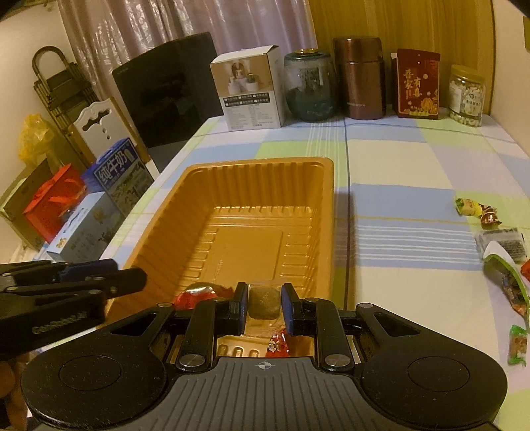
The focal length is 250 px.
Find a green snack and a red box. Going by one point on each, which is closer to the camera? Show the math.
Green snack: at (264, 300), depth ~ 12.5 cm
Red box: at (61, 192), depth ~ 81.2 cm
Comparison: 12.5 < 81.2
Closer to the camera: green snack
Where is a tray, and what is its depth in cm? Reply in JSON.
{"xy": [251, 222], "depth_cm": 34.3}
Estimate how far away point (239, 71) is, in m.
0.45
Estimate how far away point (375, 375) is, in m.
0.05
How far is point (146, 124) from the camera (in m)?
0.82
